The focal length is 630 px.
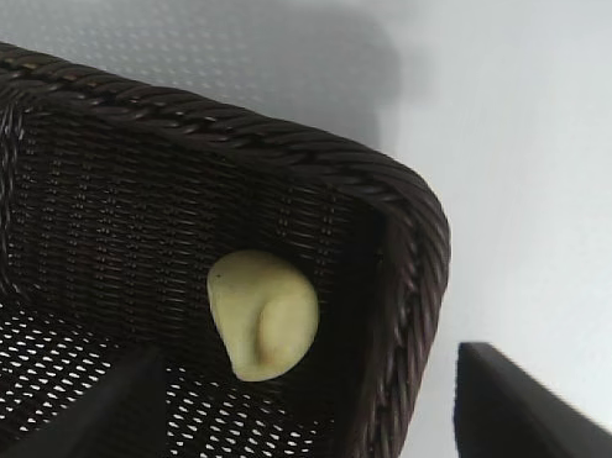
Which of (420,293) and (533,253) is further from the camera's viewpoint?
(533,253)

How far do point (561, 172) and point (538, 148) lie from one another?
14 millimetres

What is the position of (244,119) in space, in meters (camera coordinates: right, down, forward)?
(-0.022, -0.038, 0.220)

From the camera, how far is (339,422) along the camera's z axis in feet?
1.015

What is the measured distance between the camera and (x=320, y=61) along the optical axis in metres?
0.300

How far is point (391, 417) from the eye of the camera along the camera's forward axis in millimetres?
221

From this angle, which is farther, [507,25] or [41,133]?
[41,133]

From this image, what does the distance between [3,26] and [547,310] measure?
0.311m

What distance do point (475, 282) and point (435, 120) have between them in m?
0.076

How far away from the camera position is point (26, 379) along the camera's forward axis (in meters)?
0.321

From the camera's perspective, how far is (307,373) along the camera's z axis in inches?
12.40

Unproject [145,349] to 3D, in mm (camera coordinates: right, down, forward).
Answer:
(-85, 64, 337)

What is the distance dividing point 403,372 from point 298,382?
110mm

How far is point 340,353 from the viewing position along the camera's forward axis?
309 millimetres

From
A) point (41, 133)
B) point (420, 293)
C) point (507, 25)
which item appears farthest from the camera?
point (41, 133)

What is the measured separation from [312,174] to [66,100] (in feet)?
0.319

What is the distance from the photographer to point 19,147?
0.346 m

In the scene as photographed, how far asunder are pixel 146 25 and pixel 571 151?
8.33 inches

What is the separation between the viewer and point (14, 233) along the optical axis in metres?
0.352

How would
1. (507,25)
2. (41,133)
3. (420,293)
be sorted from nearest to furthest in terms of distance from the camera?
(420,293), (507,25), (41,133)

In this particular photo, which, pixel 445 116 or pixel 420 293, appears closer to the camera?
pixel 420 293

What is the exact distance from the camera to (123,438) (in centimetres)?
10.3

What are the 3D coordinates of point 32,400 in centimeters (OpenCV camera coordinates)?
(-13.2, 8.3, 30.8)
